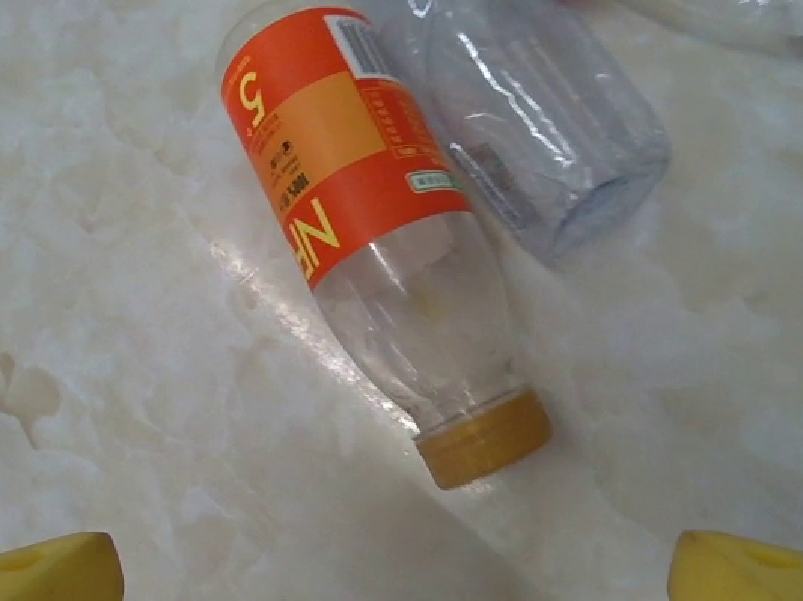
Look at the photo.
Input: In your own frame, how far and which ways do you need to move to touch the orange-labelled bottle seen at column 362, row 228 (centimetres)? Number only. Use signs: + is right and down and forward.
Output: (-0.9, -2.8, 9.5)
